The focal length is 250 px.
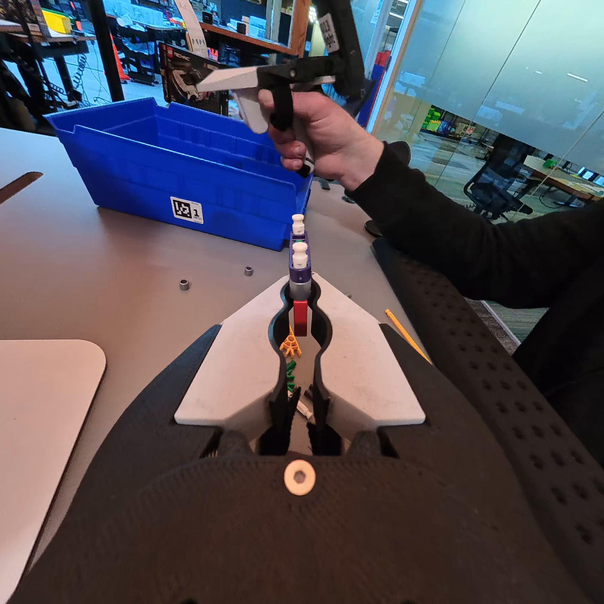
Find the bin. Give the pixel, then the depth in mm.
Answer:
(183, 176), 297 mm

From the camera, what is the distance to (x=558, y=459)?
210mm

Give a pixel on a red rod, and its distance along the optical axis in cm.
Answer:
[300,318], 12.2 cm

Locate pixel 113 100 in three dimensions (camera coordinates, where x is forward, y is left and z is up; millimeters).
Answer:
(1080, 803, 859)

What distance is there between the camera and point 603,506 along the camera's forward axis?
0.625 feet

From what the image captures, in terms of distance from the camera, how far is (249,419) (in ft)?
0.217

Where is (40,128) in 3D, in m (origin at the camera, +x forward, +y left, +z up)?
(2.340, 2.418, 1.605)

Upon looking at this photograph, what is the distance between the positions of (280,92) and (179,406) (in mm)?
325

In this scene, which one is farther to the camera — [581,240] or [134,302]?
[581,240]

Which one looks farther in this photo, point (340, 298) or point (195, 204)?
point (195, 204)

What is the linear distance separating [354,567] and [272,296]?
8.7 centimetres

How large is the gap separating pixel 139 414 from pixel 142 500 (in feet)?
0.077

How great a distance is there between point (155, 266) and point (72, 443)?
0.612 feet

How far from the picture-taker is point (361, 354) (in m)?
0.082

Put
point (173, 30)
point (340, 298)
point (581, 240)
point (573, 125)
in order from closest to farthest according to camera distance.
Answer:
point (340, 298) → point (581, 240) → point (573, 125) → point (173, 30)

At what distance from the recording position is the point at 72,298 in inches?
9.52

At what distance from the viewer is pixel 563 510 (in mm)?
184

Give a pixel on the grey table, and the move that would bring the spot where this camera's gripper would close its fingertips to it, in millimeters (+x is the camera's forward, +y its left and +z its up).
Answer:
(131,278), offset (123, 185, 10)

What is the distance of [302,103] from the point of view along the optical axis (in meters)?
0.286

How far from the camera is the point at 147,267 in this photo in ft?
0.950

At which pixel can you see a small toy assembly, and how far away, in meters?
(300, 271), 0.108 meters
